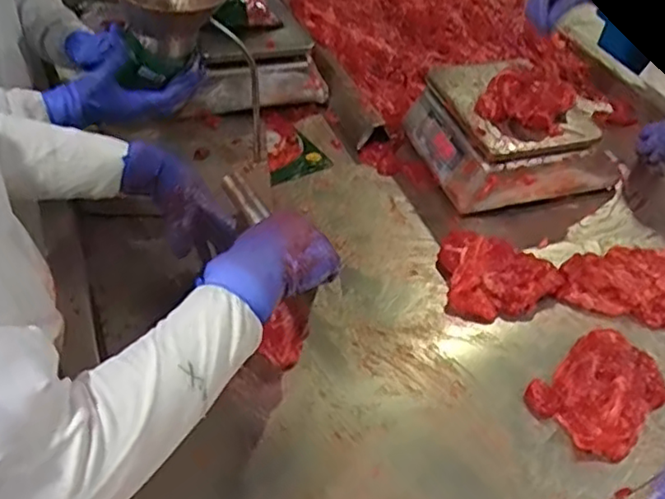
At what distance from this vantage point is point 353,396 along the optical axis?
707 millimetres

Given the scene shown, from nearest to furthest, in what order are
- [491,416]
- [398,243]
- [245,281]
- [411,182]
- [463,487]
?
[245,281], [463,487], [491,416], [398,243], [411,182]

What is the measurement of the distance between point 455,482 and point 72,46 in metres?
0.70

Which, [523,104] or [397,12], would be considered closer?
[523,104]

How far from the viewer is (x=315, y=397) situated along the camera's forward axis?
2.289ft

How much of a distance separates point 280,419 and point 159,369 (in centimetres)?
25.6

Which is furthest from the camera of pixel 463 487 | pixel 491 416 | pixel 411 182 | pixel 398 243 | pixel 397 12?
pixel 397 12

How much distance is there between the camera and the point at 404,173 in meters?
1.00

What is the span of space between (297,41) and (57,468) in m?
0.82

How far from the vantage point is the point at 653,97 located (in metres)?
1.14

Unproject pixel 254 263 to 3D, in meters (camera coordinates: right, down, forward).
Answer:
(-0.062, 0.012, 0.523)

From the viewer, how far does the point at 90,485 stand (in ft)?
1.25

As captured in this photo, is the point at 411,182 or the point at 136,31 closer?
the point at 136,31

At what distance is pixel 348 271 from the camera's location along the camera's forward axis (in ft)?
2.73

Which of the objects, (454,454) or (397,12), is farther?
(397,12)

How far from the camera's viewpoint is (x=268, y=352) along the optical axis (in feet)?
2.21

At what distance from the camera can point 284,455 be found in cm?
64.2

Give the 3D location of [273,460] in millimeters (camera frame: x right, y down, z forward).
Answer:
(-58, 207, 638)

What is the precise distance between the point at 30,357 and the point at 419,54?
0.99 m

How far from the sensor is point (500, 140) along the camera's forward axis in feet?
2.91

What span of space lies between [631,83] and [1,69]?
1020 mm

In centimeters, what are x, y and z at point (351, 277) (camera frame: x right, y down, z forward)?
(2.4, 3.6, 82.6)

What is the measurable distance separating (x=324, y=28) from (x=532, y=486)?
33.97 inches
